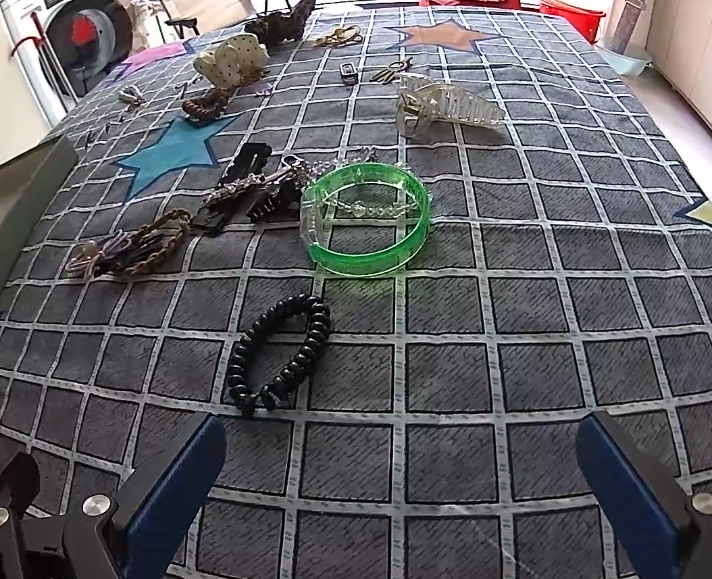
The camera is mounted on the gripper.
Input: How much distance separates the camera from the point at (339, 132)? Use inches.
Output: 12.2
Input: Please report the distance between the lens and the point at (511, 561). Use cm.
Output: 12.5
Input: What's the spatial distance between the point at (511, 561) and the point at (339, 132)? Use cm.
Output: 30.1
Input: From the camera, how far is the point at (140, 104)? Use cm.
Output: 43.0
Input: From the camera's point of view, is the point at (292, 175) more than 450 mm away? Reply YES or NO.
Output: NO
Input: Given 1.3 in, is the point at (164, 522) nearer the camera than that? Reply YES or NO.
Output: NO
